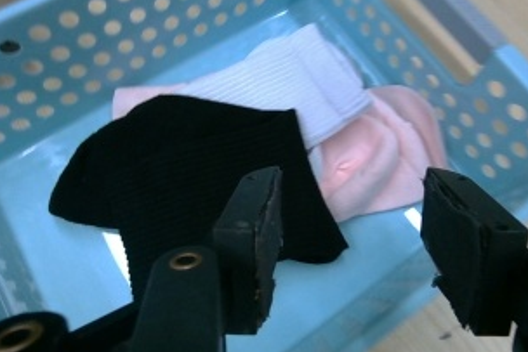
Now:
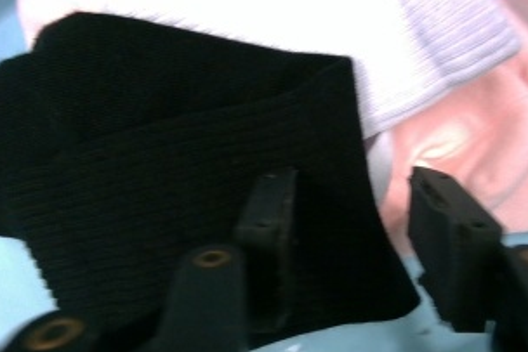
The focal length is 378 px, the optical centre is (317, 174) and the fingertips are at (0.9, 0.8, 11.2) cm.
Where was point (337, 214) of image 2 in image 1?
[294, 185]
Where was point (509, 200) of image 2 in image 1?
[389, 186]
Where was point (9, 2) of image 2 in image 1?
[106, 101]
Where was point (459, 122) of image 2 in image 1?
[357, 148]
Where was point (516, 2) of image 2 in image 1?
[377, 91]
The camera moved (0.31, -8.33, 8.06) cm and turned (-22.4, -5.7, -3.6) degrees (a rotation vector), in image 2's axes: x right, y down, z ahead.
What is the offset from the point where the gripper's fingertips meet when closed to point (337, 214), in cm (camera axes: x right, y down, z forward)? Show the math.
In image 1: (294, 185)
Lens distortion: small
Corrected for the turn = (294, 185) rotated by (22.4, 5.7, 3.6) degrees = (336, 31)
Parallax in y = 31 - 214 = -183 px
Pixels from centre = 31 - 174 = -143 px
Depth = (focal length · move down - pixels from centre · move ahead) / parallax = (378 · (-8.33) - (-143) · 8.06) / (-183) = (-3148.74 - (-1152.58)) / (-183) = -1996.16 / (-183) = 10.9 cm
Right of the camera = (x - centre x) · depth / focal length = (337 - 317) · 10.9 / 378 = 0.6 cm
Down from the camera = (y - centre y) · depth / focal length = (214 - 174) · 10.9 / 378 = 1.2 cm
Offset = (right, down, depth) - fingertips = (0.6, 1.2, 10.9) - (0.9, 0.8, 11.2) = (-0.3, 0.4, -0.3) cm
Would the fingertips close on that exact spot? yes
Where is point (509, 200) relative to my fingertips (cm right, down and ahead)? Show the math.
In image 1: (389, 186)
Lens distortion: small
Corrected for the turn = (389, 186) rotated by (22.4, 5.7, 3.6) degrees = (439, 37)
Parallax in y = 37 - 200 = -163 px
Pixels from centre = 37 - 174 = -137 px
Depth = (focal length · move down - pixels from centre · move ahead) / parallax = (378 · (-8.33) - (-137) · 8.06) / (-163) = (-3148.74 - (-1104.22)) / (-163) = -2044.52 / (-163) = 12.5 cm
Right of the camera = (x - centre x) · depth / focal length = (509 - 317) · 12.5 / 378 = 6.3 cm
Down from the camera = (y - centre y) · depth / focal length = (200 - 174) · 12.5 / 378 = 0.9 cm
Offset = (right, down, depth) - fingertips = (6.3, 0.9, 12.5) - (0.9, 0.8, 11.2) = (5.4, 0.1, 1.3) cm
Would the fingertips close on that exact spot? no
